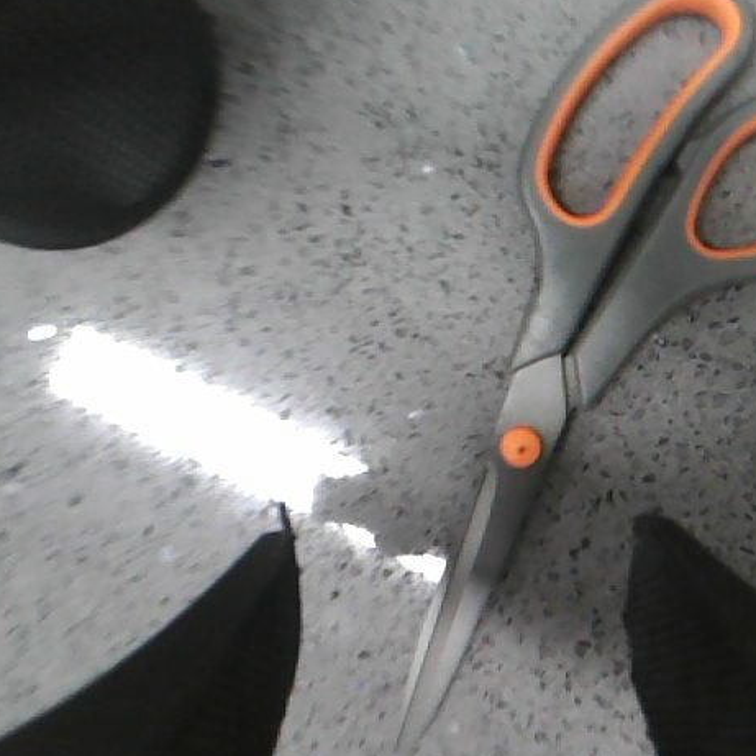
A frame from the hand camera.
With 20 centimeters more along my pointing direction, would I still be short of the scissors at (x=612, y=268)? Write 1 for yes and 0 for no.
0

